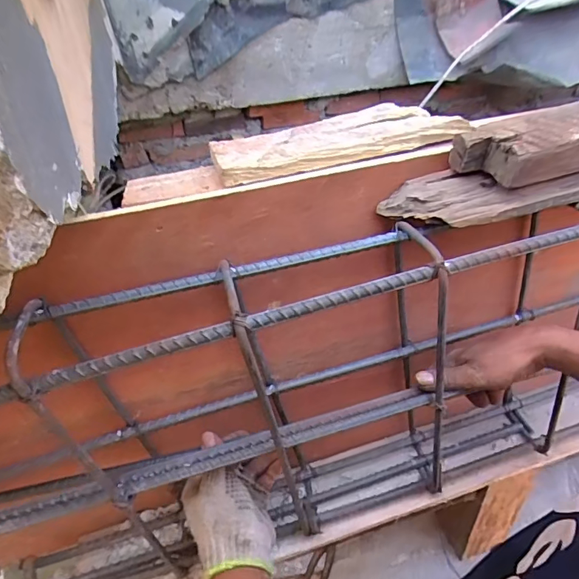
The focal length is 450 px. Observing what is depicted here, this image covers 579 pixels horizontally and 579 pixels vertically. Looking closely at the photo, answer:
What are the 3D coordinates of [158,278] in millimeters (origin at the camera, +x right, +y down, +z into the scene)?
(-115, -10, 398)

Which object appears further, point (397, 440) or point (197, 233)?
point (397, 440)

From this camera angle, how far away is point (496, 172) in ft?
1.26

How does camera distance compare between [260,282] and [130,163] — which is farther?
[130,163]

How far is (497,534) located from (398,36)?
115.9cm

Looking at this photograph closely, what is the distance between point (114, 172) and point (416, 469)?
1143mm

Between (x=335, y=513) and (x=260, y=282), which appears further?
(x=335, y=513)

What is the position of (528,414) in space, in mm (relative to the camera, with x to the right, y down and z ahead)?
(341, 177, 639)

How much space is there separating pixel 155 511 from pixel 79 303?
32.4 cm

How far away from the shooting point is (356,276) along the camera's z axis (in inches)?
17.76

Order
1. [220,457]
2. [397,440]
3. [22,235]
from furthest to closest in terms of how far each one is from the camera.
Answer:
1. [397,440]
2. [220,457]
3. [22,235]

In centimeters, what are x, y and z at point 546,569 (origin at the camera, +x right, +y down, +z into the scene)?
(15.9, 17.3, 28.0)

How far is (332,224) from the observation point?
0.42 m

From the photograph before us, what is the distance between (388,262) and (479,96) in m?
1.17

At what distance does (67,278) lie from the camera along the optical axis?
0.37 m

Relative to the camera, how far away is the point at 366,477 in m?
0.57

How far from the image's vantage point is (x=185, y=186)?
0.39m

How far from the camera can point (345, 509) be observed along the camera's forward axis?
1.767 ft

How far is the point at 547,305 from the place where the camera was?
0.54m

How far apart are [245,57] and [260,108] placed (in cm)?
14.2

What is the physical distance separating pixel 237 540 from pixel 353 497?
20.6 centimetres

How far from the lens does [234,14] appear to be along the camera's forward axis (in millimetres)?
1102

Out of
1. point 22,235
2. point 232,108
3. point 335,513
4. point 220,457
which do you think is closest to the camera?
point 22,235
